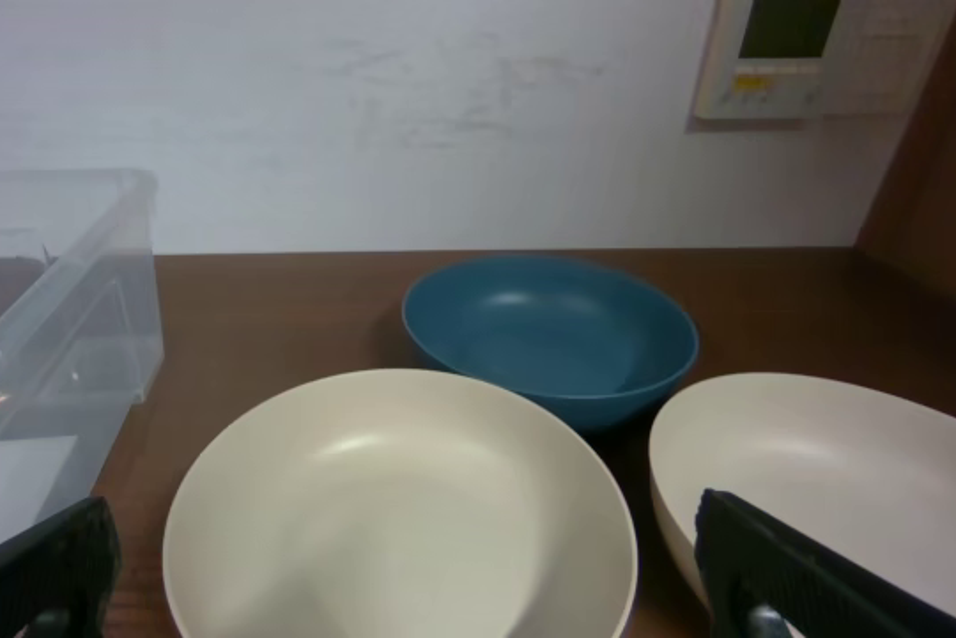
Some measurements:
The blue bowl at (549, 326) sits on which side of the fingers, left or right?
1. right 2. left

1

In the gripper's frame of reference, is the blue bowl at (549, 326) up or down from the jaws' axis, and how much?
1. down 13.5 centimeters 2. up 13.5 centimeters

1

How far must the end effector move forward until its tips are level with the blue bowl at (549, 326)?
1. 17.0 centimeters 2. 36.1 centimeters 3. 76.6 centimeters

2

